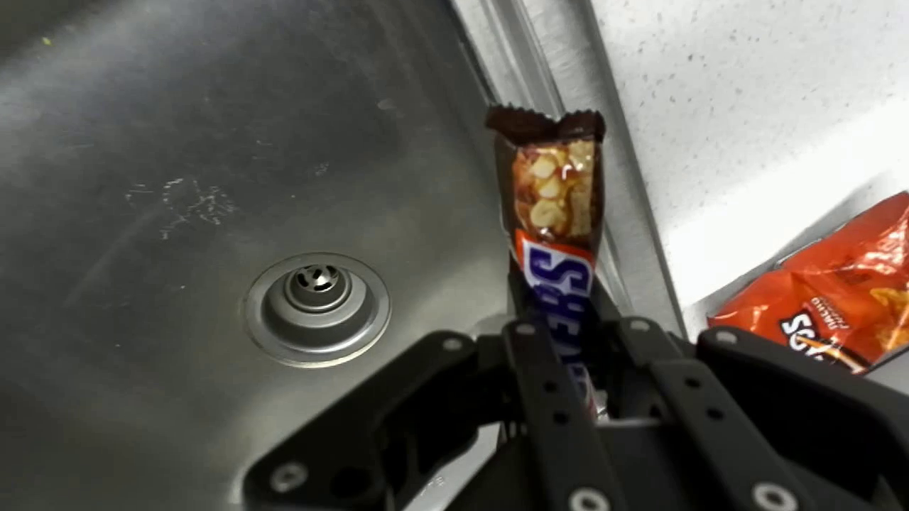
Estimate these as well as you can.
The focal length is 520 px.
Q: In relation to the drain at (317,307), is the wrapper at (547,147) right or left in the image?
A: right
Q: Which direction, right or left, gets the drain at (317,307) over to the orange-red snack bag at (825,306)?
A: right
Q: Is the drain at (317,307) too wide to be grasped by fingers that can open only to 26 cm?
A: No.
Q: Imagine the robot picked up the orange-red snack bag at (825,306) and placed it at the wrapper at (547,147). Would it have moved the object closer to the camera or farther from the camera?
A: closer
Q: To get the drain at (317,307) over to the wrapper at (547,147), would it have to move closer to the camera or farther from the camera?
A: closer
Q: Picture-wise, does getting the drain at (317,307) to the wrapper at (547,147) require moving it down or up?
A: up
